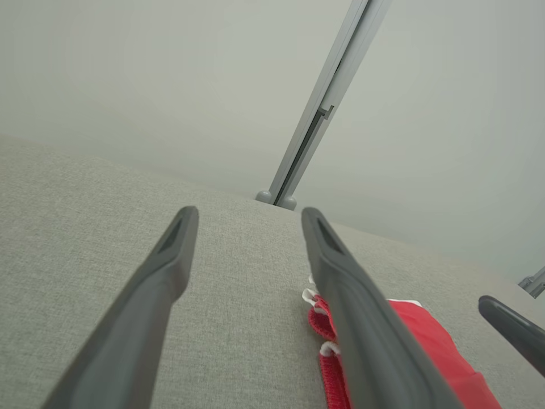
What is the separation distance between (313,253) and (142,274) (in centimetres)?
5.1

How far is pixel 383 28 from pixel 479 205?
609 millimetres

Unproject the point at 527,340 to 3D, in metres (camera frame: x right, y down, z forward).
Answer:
(0.136, 0.073, 0.148)

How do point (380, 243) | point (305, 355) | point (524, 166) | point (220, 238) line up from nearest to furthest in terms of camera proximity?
point (305, 355) < point (220, 238) < point (380, 243) < point (524, 166)

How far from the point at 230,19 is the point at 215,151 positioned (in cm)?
28.4

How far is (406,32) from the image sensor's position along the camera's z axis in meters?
0.59

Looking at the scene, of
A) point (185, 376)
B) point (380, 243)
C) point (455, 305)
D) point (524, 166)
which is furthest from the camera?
point (524, 166)

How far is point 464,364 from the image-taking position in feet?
0.80

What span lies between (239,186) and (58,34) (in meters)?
0.51

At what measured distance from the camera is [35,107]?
0.57 metres

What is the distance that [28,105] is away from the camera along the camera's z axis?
56.7cm

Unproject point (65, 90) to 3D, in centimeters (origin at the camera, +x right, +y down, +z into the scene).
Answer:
(-45.5, -24.9, 56.2)

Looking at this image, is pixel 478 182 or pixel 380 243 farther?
pixel 478 182

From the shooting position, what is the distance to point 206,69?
575 millimetres

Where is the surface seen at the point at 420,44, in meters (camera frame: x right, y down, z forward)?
(0.327, -0.354, 0.602)

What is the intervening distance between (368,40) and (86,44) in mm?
591

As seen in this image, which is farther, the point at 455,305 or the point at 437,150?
the point at 437,150

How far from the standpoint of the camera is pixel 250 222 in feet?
1.24

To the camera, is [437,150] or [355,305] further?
[437,150]

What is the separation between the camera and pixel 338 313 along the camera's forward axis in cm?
7.4

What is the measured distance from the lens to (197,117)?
62.7 centimetres

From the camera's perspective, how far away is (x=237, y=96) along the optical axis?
0.61 m

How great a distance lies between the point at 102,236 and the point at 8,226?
0.08 meters
